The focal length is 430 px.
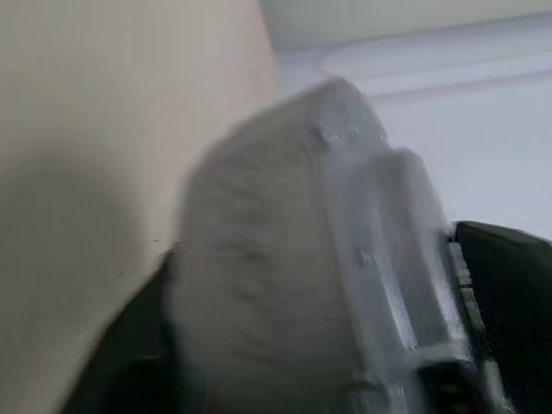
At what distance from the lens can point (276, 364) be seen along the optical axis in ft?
0.215

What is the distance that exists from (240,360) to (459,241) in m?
0.048

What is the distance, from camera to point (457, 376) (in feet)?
0.218

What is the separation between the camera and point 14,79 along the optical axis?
141mm

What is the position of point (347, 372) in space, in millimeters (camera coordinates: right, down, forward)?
(11, 24, 63)

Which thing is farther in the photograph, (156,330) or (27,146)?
(27,146)

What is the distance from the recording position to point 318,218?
2.72 inches

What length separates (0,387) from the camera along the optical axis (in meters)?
0.127

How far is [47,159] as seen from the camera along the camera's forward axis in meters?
0.150

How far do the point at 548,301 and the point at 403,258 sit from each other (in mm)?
24

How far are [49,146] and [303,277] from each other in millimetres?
122

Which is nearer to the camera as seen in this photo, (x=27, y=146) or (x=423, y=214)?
(x=423, y=214)

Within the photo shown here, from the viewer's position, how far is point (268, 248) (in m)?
0.069

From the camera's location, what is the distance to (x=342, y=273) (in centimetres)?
6.7

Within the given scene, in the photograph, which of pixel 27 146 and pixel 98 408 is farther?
pixel 27 146

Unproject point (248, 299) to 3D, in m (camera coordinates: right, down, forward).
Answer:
(-0.004, 0.014, 0.068)

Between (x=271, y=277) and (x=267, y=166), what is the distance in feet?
0.060

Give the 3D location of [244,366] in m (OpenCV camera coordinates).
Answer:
(-0.005, 0.024, 0.067)

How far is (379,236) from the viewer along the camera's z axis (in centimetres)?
7.1
